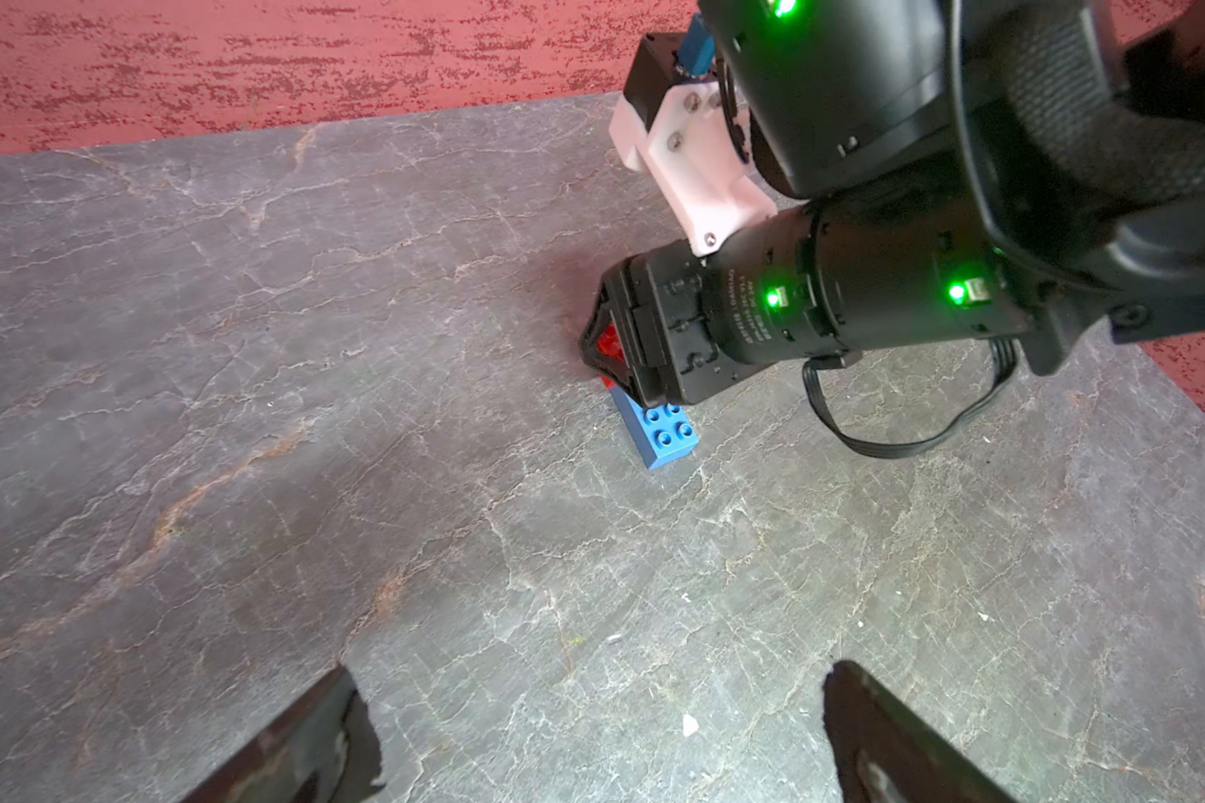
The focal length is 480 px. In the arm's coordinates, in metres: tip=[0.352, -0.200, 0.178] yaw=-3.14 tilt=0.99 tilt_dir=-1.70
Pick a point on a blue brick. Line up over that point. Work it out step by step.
Blue brick: at (660, 435)
Going straight down, the gripper lands at: (524, 697)
Offset right in the picture: about 0.071 m
Offset up in the picture: about 0.132 m
Picture right, in the arm's axes = (cos(yaw), sin(yaw)) = (cos(-3.14), sin(-3.14)) = (-1.000, -0.002)
Picture up, in the arm's axes = (-sin(yaw), cos(yaw)) = (0.002, -1.000)
Move = offset right * picture right + offset up * picture up = 0.071 * (-1.000, -0.002) + 0.132 * (0.002, -1.000) = (-0.071, -0.132) m
Goal = tip + move = (0.352, -0.200) + (-0.071, -0.132) = (0.281, -0.332) m
Distance to move = sqrt((-0.071)^2 + (-0.132)^2) = 0.150 m
Lined up before the move (within 0.02 m)? 0.150 >= 0.02, so no
